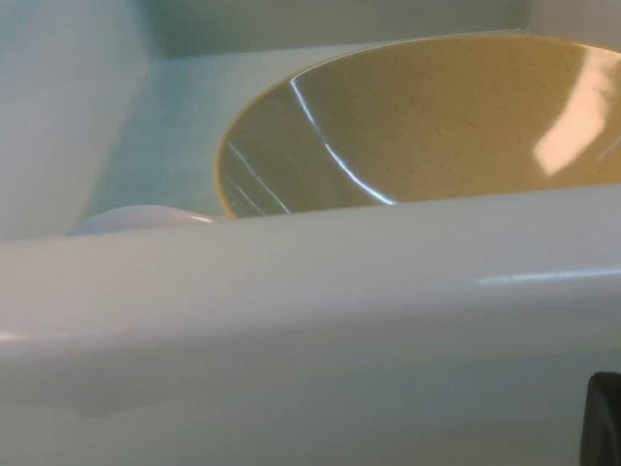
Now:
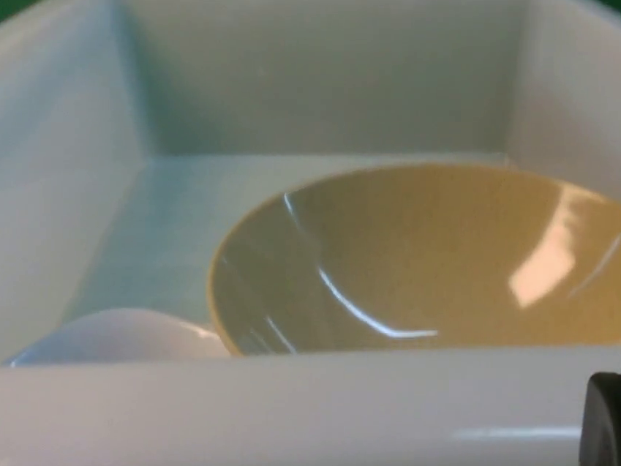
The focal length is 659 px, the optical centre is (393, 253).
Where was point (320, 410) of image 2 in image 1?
[327, 266]
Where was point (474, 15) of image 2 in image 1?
out of view
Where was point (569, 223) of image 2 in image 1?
[596, 86]
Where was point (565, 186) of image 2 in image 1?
[590, 49]
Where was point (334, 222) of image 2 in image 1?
[345, 104]
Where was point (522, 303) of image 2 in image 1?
[548, 171]
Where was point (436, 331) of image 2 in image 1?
hidden
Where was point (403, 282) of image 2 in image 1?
[421, 164]
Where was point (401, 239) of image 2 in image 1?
[416, 118]
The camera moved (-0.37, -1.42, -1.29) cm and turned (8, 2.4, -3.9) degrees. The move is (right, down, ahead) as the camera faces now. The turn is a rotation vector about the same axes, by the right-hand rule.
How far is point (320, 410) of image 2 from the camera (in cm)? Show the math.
Same point in image 1: (327, 266)
Lens distortion: small
With the camera's turn undone = (327, 266) rotated by (-8, -2.4, 3.9) degrees = (294, 354)
Disparity in y = 354 - 410 = -56 px
Pixels from centre = 354 - 253 = 101 px
Depth = (focal length * move down - pixels from centre * move ahead) / disparity = (659 * (-1.42) - 101 * (-1.29)) / (-56) = (-935.78 - (-130.29)) / (-56) = -805.49 / (-56) = 14.4 cm
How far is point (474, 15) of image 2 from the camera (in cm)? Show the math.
Same point in image 1: out of view, so can't triangulate
Depth ~ 58.7 cm
